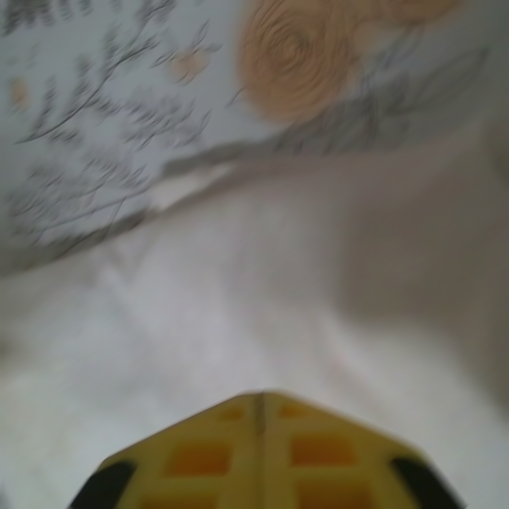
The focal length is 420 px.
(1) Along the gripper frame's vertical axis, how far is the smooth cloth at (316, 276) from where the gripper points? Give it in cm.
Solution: Up 1.0 centimetres
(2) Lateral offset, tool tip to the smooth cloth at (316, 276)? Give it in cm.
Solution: Right 1.8 centimetres
